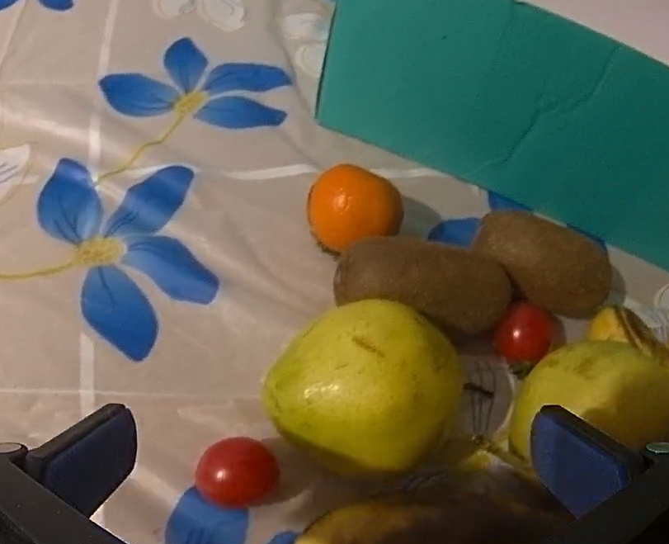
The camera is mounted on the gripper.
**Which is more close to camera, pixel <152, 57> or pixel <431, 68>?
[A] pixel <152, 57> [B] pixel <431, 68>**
B

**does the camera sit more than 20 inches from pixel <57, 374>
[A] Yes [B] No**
B

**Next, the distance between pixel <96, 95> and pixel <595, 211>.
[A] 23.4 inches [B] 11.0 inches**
B

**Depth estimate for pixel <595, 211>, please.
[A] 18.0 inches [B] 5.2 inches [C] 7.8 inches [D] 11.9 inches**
D

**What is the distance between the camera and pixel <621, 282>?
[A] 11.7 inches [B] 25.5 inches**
A

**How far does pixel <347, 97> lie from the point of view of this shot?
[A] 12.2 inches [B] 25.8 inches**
A

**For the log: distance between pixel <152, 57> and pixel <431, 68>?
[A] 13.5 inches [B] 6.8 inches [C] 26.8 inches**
B

